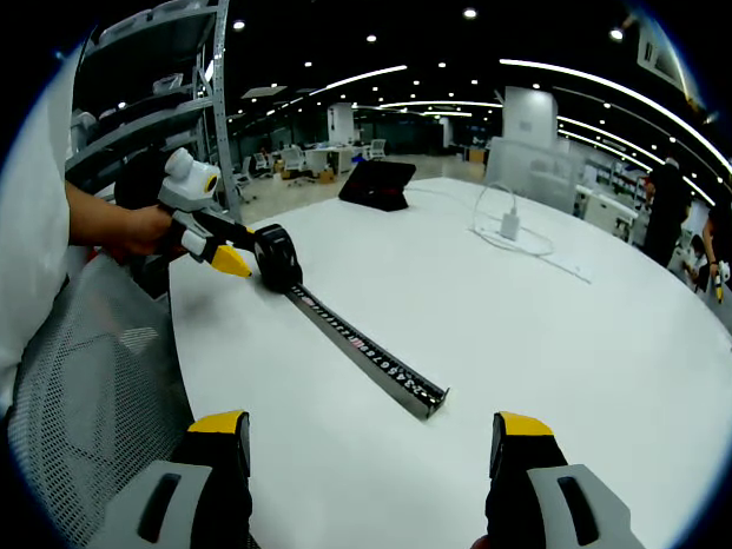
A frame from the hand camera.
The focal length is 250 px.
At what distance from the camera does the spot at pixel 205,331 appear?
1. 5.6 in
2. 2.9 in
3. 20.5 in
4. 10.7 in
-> 4
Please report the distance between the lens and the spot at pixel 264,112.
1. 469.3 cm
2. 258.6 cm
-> 1
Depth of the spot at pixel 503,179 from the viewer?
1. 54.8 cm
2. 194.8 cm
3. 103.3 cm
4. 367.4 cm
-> 3
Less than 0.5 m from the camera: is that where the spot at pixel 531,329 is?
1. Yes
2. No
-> 1
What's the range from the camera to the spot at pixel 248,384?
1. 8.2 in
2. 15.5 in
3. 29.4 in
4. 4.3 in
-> 1
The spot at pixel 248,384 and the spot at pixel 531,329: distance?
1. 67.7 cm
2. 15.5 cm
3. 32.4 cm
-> 3
